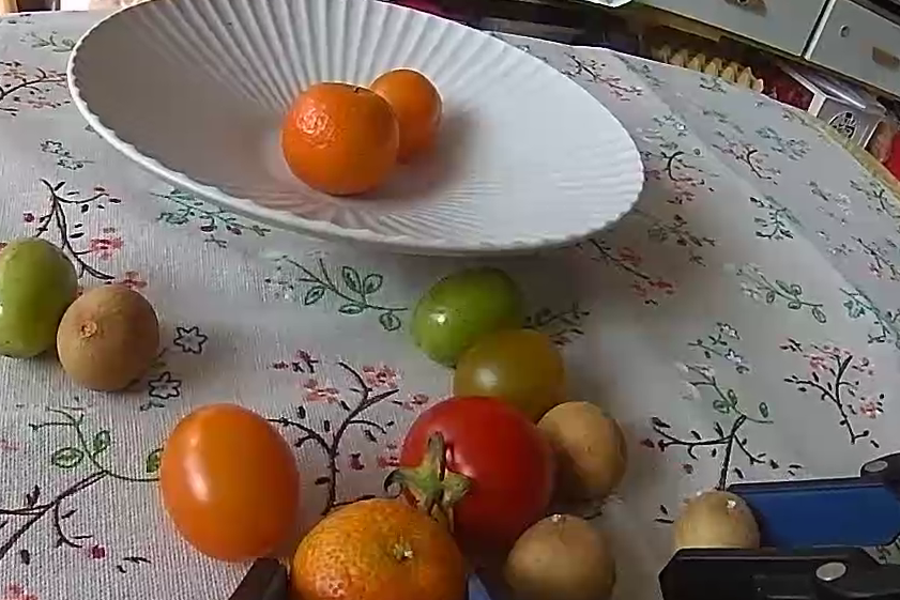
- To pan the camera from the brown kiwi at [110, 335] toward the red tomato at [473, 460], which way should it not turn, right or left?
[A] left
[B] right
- A
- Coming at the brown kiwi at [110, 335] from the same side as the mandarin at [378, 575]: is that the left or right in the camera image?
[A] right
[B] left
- A
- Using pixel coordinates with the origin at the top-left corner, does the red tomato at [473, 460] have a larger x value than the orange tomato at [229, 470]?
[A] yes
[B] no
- A
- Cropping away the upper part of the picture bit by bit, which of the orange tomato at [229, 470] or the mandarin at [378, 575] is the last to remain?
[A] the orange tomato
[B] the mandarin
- B
